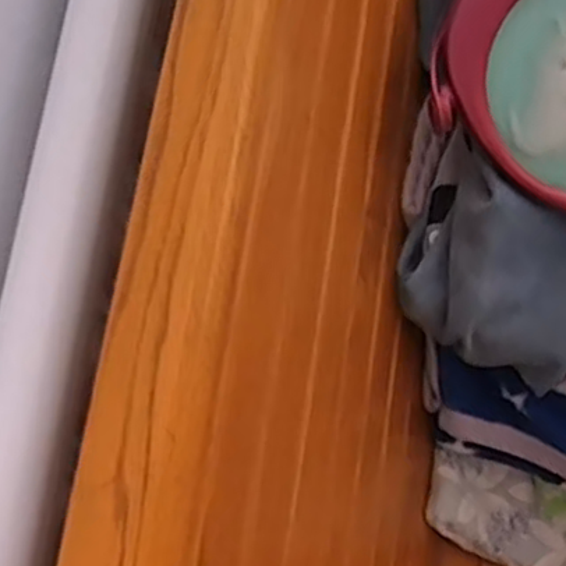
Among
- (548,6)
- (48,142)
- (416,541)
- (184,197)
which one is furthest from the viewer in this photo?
(416,541)

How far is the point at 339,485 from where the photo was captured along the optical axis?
537 millimetres

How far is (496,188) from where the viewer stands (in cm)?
58.5

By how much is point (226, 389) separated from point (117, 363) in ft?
0.164

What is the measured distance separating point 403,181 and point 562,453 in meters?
0.247

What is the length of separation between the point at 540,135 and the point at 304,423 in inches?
10.10

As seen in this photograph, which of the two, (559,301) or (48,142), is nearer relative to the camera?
(48,142)

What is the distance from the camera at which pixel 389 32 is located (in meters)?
0.619

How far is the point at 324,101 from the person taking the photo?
51.2 centimetres

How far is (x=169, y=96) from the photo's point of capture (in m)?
0.420

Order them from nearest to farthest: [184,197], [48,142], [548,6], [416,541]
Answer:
[184,197]
[48,142]
[548,6]
[416,541]

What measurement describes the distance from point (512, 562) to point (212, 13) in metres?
0.535

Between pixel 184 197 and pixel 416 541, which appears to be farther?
pixel 416 541

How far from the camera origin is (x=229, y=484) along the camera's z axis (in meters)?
0.411

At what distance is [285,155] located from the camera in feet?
1.497

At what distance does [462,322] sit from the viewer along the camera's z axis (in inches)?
24.21

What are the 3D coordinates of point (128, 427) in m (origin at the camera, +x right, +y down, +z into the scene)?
(-0.063, 0.060, 0.372)

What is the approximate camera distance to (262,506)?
0.445 meters

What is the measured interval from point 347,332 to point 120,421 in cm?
20.7

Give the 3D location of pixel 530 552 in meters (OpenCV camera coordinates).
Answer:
(0.217, 0.237, 0.740)

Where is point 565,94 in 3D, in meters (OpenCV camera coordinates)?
(0.188, -0.126, 0.580)

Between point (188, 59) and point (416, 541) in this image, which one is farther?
point (416, 541)

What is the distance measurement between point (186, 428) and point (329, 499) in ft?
0.560
